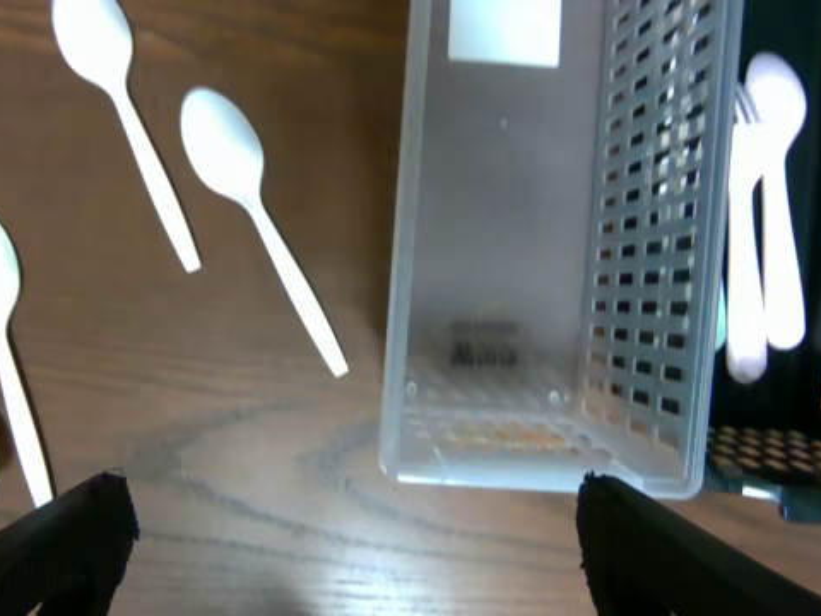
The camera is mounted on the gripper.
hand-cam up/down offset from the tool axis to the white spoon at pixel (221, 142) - 2 cm up
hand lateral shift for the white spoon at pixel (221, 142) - 7 cm left
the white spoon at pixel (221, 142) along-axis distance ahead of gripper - 23 cm
